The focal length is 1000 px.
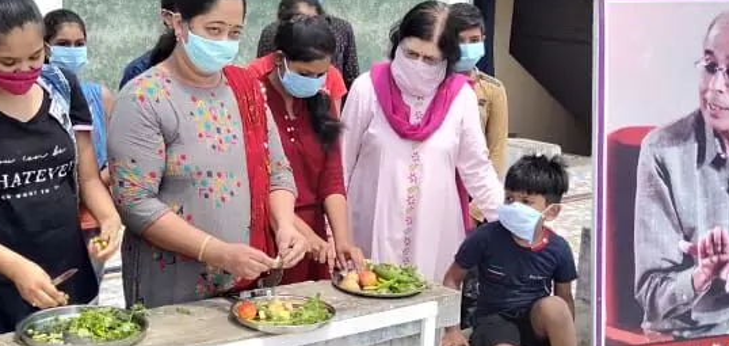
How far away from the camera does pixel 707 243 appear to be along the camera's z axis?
13.8 feet

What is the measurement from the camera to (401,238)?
3.92 meters

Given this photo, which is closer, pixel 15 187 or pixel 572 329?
pixel 15 187

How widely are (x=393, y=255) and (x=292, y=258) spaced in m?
1.01

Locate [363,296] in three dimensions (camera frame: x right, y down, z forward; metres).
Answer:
(0.00, 0.40, 3.25)

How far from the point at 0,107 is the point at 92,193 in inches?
16.1

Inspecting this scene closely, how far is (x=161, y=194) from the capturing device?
297 cm

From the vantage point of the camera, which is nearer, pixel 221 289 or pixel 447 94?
pixel 221 289

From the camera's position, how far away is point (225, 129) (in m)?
3.01

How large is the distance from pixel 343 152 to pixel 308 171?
453 mm

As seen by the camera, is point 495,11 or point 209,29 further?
point 495,11

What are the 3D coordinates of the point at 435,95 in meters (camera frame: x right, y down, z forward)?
(0.27, -0.29, 3.85)

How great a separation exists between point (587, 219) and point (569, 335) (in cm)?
376

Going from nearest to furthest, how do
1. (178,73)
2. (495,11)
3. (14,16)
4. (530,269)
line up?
1. (14,16)
2. (178,73)
3. (530,269)
4. (495,11)

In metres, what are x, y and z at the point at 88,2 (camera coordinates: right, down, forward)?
(-1.98, -1.22, 7.13)

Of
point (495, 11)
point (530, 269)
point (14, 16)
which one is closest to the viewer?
point (14, 16)

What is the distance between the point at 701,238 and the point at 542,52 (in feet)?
31.0

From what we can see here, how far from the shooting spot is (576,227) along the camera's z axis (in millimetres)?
7094

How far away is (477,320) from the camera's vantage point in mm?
3806

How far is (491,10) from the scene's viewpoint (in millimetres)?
11951

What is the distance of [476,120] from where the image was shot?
3.95m

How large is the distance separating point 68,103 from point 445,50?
1.49 metres

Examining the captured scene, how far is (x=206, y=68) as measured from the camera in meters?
2.93
